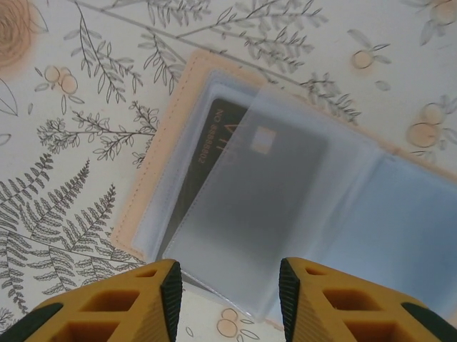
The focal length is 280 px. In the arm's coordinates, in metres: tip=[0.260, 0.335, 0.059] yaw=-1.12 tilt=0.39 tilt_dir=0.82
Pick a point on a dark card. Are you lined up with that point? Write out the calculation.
Dark card: pixel (203, 164)
Where the gripper would land: (243, 234)
Error right in the picture ≈ -0.017 m
Error up in the picture ≈ 0.033 m
Picture right, in the arm's axes = (cos(yaw), sin(yaw)) = (cos(-1.12), sin(-1.12)) = (0.436, -0.900)
Picture up, in the arm's axes = (-sin(yaw), cos(yaw)) = (0.900, 0.436)
Move = error right × picture right + error up × picture up = -0.017 × (0.436, -0.900) + 0.033 × (0.900, 0.436) = (0.022, 0.030) m
New position = tip + move = (0.260, 0.335) + (0.022, 0.030) = (0.282, 0.365) m
Distance to move = √(0.022² + 0.030²) = 0.037 m
Lined up (within 0.02 m)? 0.037 ≥ 0.02, so no
